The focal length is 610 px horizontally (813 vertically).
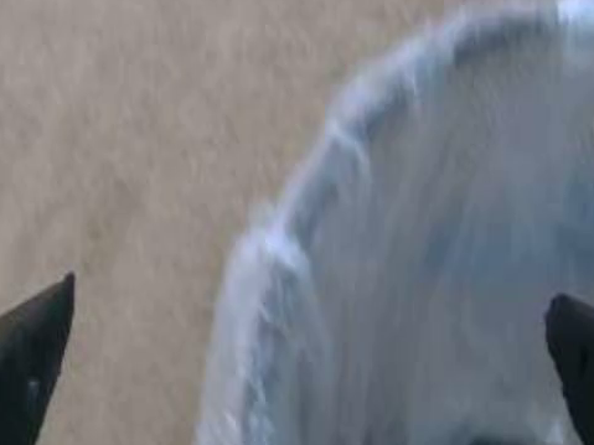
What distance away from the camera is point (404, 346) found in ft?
0.95

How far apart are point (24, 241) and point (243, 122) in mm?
185

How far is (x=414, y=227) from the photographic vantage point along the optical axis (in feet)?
0.75

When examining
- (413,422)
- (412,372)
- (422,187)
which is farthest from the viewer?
(413,422)

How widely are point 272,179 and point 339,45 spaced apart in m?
0.12

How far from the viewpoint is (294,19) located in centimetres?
53.4

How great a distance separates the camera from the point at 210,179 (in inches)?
18.54

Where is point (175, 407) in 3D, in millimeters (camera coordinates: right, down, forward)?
(-82, 95, 398)

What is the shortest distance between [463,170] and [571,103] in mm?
37

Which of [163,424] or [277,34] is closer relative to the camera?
[163,424]

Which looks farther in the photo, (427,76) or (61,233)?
(61,233)

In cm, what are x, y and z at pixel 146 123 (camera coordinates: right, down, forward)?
(-12.2, -6.0, 49.3)

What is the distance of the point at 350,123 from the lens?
0.17 meters

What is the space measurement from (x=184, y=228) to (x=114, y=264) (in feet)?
0.18

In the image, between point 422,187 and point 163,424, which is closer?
point 422,187

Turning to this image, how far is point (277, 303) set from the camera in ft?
0.49

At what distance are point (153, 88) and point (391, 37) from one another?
204mm

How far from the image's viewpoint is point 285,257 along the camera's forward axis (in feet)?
0.50

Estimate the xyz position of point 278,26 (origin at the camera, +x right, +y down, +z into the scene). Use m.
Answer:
(-0.015, -0.125, 0.532)

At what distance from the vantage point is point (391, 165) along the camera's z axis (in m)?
0.19

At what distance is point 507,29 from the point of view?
0.18 meters

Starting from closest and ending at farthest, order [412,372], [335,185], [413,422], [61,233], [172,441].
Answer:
[335,185] < [412,372] < [413,422] < [172,441] < [61,233]
